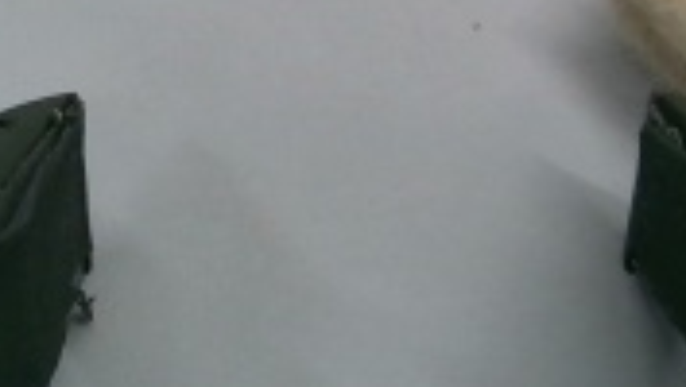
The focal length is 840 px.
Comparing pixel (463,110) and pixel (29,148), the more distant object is pixel (463,110).
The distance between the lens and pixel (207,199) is 11.0 cm.
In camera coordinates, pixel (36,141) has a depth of 7.7 cm.
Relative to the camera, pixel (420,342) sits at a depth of 10.3 cm.
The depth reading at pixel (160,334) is 10.2 cm.
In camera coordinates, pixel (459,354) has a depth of 10.3 cm.
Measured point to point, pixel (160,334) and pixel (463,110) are 5.0 cm apart.
